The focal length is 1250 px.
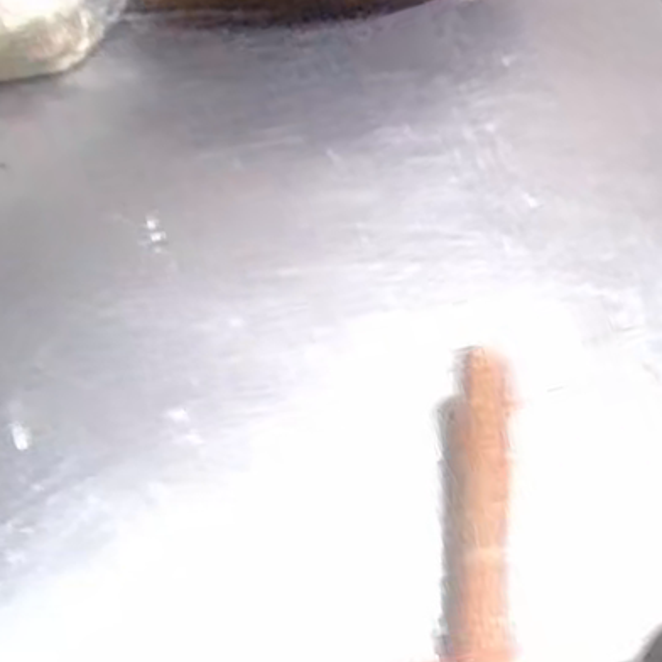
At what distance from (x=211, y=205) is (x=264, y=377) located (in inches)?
5.31

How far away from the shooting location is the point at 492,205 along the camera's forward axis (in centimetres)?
71.8

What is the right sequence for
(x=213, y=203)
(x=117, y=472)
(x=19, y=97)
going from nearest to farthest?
(x=117, y=472), (x=213, y=203), (x=19, y=97)

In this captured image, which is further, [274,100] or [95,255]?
[274,100]

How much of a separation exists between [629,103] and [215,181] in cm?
28.5

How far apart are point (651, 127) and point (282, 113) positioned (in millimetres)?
231

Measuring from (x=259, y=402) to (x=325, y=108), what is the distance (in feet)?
0.832

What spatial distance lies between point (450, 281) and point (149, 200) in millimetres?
175

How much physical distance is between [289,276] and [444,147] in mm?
151

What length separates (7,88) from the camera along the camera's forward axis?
77.3 centimetres

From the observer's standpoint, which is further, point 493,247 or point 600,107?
point 600,107

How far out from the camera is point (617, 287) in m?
0.667

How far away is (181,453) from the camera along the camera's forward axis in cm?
57.2

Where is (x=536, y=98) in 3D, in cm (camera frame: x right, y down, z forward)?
(13.0, -14.8, 81.0)

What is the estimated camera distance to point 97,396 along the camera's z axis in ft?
1.936

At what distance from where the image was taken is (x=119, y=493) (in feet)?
1.807

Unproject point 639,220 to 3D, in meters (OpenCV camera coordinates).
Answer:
(0.171, -0.062, 0.715)

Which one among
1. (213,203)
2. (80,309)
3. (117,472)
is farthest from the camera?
(213,203)

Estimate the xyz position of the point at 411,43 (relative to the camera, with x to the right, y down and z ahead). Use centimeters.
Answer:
(5.3, -19.2, 83.9)

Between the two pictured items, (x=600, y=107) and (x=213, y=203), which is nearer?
(x=213, y=203)

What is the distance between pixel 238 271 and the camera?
66.1 centimetres

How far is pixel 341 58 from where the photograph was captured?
2.689 feet

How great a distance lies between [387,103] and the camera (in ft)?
2.558
